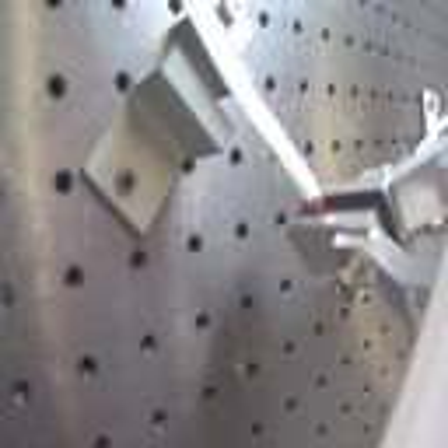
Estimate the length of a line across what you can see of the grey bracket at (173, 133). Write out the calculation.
Actual size ~ 3.2 cm
Endpoints: (127, 102), (206, 155)
Size in pixels = sqrt((206 - 127)**2 + (155 - 102)**2) = 95 px
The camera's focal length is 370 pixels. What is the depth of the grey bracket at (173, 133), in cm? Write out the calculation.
Depth = focal length * actual size / size in pixels = 370 * 3.2 / 95 = 12.5 cm
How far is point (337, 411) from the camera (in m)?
0.209
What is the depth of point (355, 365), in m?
0.219
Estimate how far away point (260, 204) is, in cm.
16.6
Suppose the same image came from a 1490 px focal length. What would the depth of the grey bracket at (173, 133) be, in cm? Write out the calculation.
Depth = focal length * actual size / size in pixels = 1490 * 3.2 / 95 = 50.2 cm
